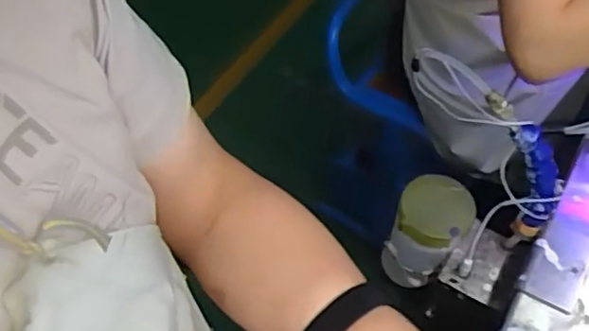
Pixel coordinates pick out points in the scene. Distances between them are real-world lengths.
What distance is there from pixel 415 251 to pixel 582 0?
0.966 ft

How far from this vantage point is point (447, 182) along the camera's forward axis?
0.619 meters

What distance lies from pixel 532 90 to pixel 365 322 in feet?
1.907

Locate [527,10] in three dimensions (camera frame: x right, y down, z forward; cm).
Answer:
(23.6, -15.6, 60.8)

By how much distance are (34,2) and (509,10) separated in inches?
19.80

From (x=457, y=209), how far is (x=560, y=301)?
0.124 meters

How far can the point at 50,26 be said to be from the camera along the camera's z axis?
26.8 centimetres

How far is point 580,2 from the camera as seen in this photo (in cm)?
58.1

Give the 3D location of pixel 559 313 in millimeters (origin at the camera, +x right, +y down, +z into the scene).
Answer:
(235, 132, 536)

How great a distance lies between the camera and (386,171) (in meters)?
1.232

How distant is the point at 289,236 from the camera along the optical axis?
417 mm

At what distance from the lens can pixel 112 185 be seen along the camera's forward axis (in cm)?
29.1

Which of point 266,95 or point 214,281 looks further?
point 266,95

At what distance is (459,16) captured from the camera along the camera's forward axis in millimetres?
828

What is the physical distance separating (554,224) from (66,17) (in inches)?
19.46

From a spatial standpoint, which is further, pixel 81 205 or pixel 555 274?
pixel 555 274

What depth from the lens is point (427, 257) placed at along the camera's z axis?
0.631 m

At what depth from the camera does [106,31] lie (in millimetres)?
307

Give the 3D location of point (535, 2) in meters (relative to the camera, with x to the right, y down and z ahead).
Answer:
(0.240, -0.162, 0.599)

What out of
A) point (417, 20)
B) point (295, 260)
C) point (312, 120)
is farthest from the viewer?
point (312, 120)

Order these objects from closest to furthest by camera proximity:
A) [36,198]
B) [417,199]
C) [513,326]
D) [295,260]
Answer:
[36,198] → [295,260] → [513,326] → [417,199]

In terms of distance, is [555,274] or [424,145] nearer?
[555,274]

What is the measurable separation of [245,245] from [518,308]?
0.280 meters
